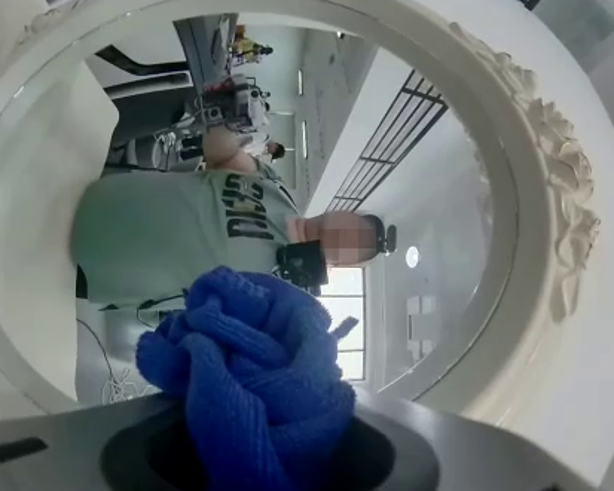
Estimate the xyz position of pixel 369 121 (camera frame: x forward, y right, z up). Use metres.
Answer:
(3.131, 0.936, 1.803)

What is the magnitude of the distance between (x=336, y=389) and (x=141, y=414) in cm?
6.9

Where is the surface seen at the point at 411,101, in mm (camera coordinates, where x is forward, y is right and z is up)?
(2819, 1466, 1975)

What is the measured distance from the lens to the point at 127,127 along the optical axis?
0.786 m

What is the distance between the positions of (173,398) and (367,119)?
145.42 inches

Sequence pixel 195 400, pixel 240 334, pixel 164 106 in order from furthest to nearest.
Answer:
pixel 164 106, pixel 240 334, pixel 195 400

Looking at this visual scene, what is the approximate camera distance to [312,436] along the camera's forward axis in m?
0.056

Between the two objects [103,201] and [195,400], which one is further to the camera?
[103,201]

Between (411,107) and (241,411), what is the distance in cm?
383.4

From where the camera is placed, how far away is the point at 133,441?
1.43 inches

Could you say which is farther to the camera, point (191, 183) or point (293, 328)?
point (191, 183)

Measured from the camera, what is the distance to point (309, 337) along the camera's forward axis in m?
0.084

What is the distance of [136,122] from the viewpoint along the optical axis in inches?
30.65

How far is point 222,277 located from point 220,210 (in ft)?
1.813

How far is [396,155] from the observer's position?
4.108 m

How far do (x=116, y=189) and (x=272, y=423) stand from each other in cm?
73.6

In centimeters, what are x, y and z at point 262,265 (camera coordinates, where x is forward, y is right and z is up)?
(60.8, -12.2, -5.5)

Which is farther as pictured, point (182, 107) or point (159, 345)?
point (182, 107)

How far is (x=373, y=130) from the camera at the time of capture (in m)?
3.310

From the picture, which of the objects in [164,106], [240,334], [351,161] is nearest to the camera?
[240,334]

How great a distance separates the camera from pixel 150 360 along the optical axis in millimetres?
67

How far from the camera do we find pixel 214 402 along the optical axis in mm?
53

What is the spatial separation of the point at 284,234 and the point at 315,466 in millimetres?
641
